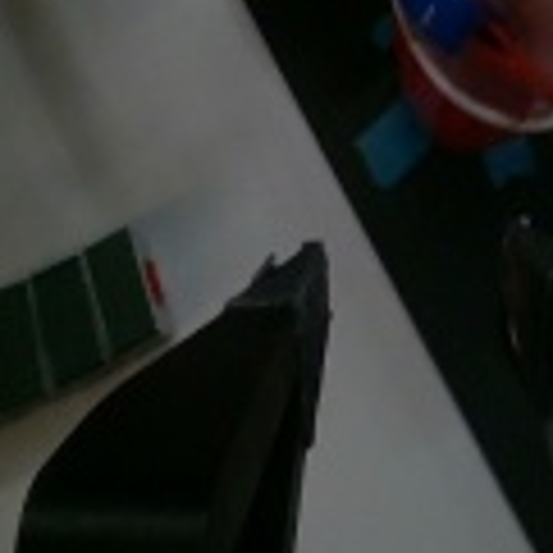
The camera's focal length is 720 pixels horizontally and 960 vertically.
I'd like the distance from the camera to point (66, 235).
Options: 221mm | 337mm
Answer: 337mm
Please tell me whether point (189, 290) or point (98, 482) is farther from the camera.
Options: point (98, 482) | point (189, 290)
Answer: point (189, 290)
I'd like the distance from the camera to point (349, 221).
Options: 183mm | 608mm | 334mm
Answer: 334mm
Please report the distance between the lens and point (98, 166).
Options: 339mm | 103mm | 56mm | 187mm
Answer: 339mm
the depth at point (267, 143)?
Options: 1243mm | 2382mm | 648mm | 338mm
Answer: 338mm
